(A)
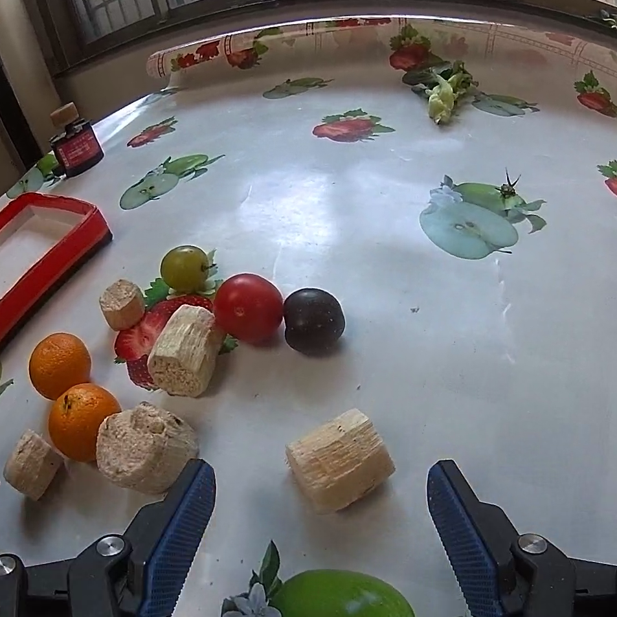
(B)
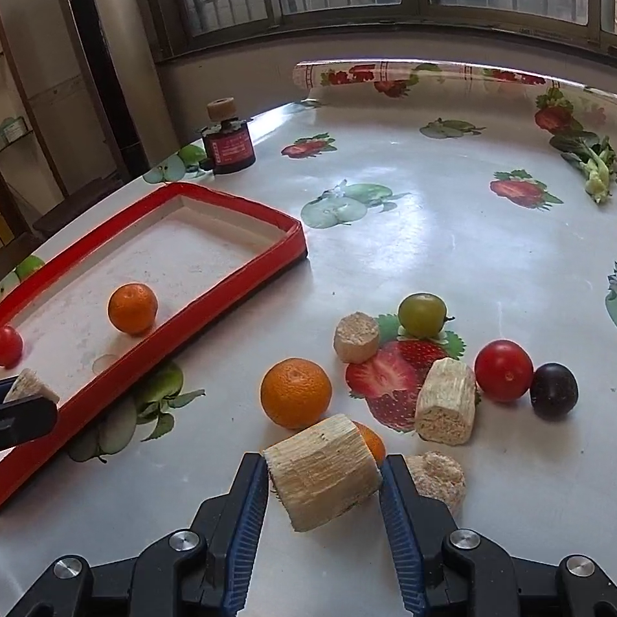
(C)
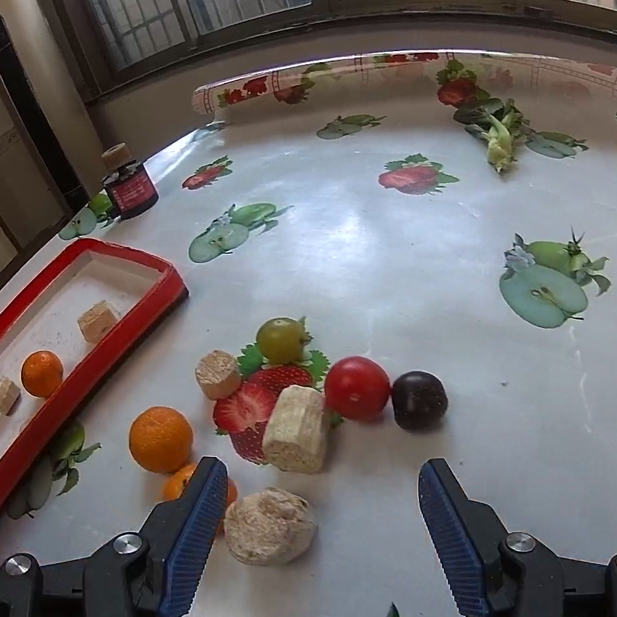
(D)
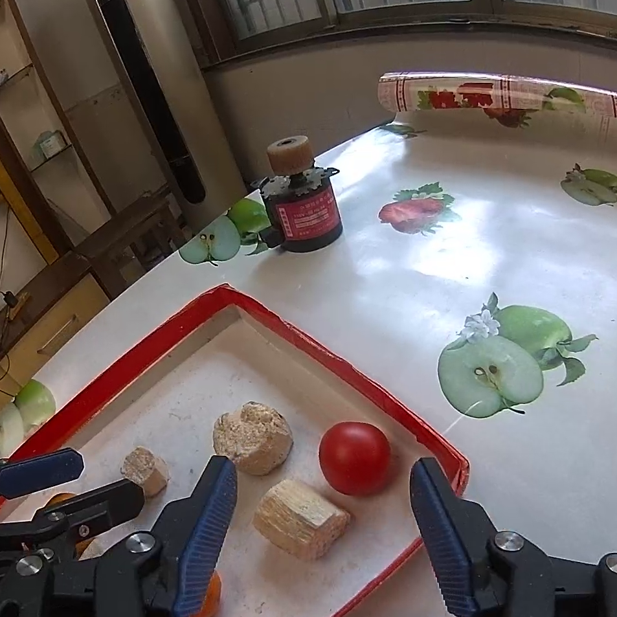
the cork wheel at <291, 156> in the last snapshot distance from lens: 26.4 centimetres
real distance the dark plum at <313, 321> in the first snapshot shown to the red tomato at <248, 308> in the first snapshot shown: 2.8 centimetres
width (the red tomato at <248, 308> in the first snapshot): 3.3 centimetres
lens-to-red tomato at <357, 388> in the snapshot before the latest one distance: 17.9 centimetres
